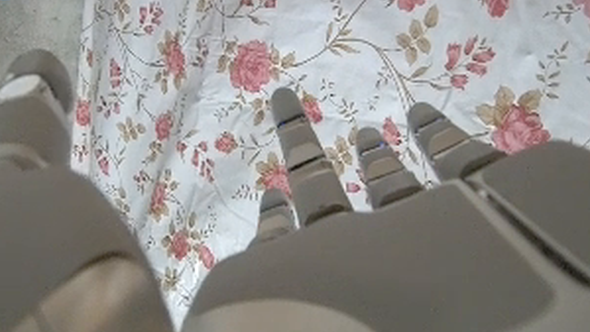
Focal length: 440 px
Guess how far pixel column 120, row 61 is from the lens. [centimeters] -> In this image, the depth of pixel column 120, row 61 is roughly 86.3 cm.
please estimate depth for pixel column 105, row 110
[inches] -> The estimated depth of pixel column 105, row 110 from the camera is 36.0 in.
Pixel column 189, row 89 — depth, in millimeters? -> Pixel column 189, row 89 lies at roughly 770 mm from the camera.
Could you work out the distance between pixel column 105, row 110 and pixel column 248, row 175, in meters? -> The distance separating pixel column 105, row 110 and pixel column 248, row 175 is roughly 0.409 m.
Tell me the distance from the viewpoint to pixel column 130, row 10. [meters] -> From the lens, pixel column 130, row 10 is about 0.833 m away.
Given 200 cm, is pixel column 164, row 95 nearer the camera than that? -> yes
